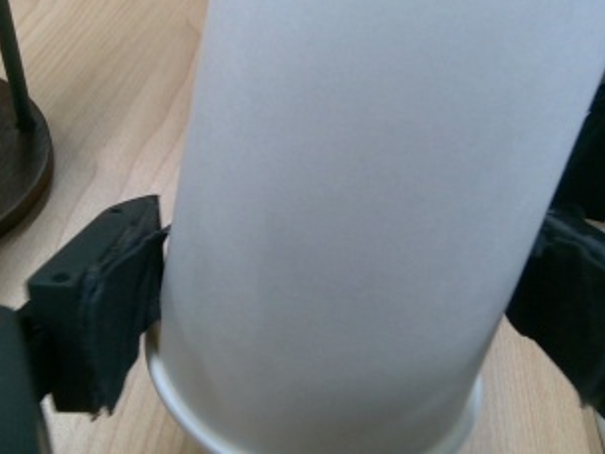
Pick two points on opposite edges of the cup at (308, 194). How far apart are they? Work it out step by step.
Physical size ≈ 6.0 cm
Opposite edges: (181, 173), (536, 233)
Apparent size = √((536 − 181)² + (233 − 173)²) = 360 px
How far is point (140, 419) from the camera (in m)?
0.152
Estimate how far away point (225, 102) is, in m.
0.064
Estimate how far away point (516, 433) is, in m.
0.184
